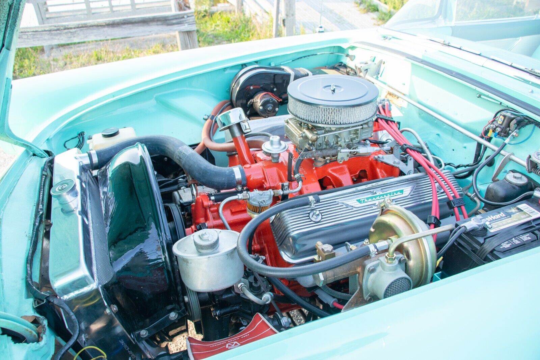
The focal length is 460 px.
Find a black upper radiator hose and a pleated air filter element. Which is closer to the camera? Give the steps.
Black upper radiator hose: at (178, 156), depth ≈ 128.1 cm
Pleated air filter element: at (332, 100), depth ≈ 114.9 cm
Comparison: 114.9 < 128.1
Answer: pleated air filter element
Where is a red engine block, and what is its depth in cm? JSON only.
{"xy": [274, 180], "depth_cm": 128.4}
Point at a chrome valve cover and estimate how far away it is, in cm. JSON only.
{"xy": [351, 213], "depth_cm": 115.0}
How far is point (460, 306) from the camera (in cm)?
80.2
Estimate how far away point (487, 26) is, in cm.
176.5
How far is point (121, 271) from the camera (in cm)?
100.1
